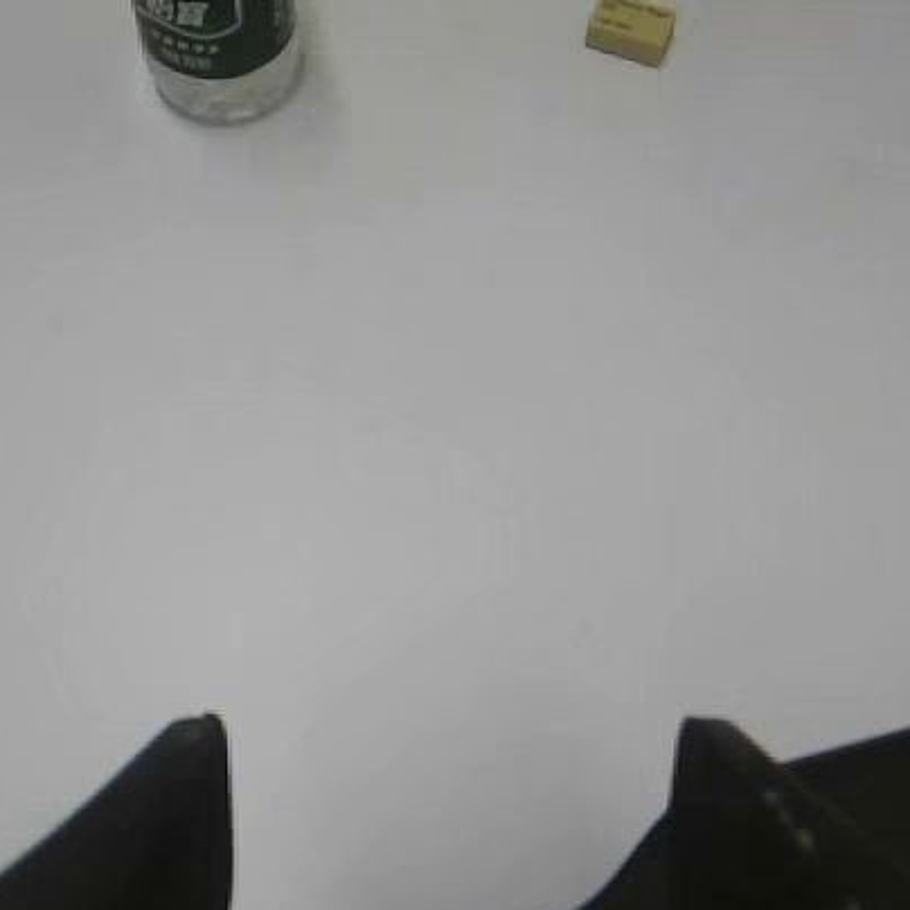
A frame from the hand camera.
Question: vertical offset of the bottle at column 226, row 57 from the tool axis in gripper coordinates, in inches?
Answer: up: 3.2

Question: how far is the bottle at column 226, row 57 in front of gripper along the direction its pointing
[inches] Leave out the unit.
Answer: 12.9

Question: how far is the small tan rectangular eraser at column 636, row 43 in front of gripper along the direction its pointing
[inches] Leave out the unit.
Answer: 14.7

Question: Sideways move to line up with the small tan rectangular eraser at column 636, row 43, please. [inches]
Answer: right: 3.1

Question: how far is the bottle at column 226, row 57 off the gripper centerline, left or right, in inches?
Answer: left: 2.9

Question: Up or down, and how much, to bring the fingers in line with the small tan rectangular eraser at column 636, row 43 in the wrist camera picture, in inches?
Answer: up: 3.4

